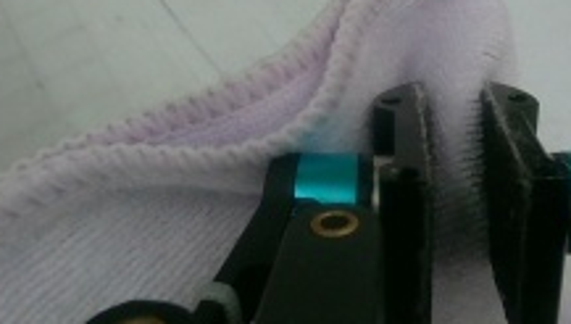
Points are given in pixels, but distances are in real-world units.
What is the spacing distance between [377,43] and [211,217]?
0.042m

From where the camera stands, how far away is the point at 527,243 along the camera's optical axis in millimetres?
76

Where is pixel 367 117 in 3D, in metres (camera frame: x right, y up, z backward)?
(0.015, 0.008, -0.102)

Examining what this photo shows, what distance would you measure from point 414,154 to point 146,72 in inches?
6.51

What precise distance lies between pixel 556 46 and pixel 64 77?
187 millimetres

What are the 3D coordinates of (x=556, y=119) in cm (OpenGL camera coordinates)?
(9.4, 1.4, -18.7)

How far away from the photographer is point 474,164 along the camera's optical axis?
0.098m

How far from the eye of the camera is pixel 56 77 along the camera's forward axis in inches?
9.15

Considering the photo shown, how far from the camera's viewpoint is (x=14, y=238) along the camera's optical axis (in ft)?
0.339

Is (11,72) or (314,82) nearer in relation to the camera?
(314,82)

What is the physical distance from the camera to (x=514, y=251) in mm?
80

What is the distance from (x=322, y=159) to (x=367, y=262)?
1.14 inches

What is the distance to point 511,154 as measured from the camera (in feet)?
0.263

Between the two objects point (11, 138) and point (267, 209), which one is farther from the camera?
point (11, 138)

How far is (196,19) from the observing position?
23.7 cm

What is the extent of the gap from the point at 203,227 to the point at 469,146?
0.158 feet

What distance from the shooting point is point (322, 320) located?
0.185 feet

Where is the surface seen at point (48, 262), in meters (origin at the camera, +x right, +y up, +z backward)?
(-0.037, -0.016, -0.102)

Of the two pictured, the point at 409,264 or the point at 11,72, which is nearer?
the point at 409,264

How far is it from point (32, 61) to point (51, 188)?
15.5 cm

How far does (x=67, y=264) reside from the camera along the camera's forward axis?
0.102m

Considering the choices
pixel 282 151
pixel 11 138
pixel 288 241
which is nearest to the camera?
pixel 288 241

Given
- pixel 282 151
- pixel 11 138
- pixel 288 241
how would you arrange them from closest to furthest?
pixel 288 241 < pixel 282 151 < pixel 11 138
